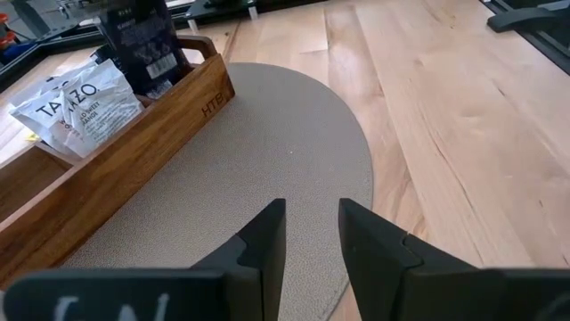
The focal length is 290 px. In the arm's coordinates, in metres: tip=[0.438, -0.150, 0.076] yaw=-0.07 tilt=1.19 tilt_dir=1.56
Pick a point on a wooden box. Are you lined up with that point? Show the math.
Wooden box: at (64, 194)
Going straight down, the gripper lands at: (327, 296)
Error right in the image ≈ -0.164 m
Error up in the image ≈ 0.058 m
Image right, in the arm's axes = (cos(yaw), sin(yaw)) = (cos(-0.07), sin(-0.07)) = (0.998, -0.070)
Image up, in the arm's axes = (-sin(yaw), cos(yaw)) = (0.070, 0.998)
Move = error right · image right + error up · image up = -0.164 · (0.998, -0.070) + 0.058 · (0.070, 0.998) = (-0.160, 0.069) m
Target = tip + move = (0.438, -0.150) + (-0.160, 0.069) = (0.278, -0.081) m
Length of the move = √((-0.160)² + 0.069²) = 0.174 m
Lined up (within 0.02 m)? 0.174 ≥ 0.02, so no
